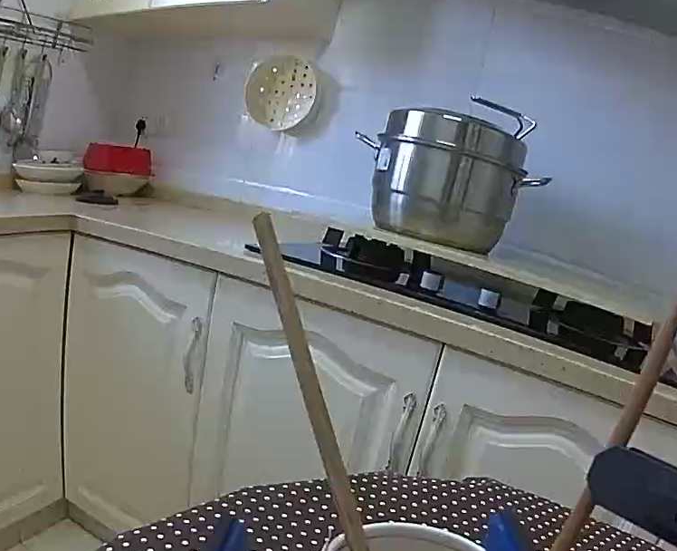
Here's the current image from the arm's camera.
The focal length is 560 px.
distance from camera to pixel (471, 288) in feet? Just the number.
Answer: 2.9
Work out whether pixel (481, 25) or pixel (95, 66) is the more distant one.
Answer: pixel (95, 66)
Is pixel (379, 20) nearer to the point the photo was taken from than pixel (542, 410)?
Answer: no
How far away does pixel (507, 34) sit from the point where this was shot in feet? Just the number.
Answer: 4.0
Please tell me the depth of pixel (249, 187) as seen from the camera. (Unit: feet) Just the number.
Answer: 4.8
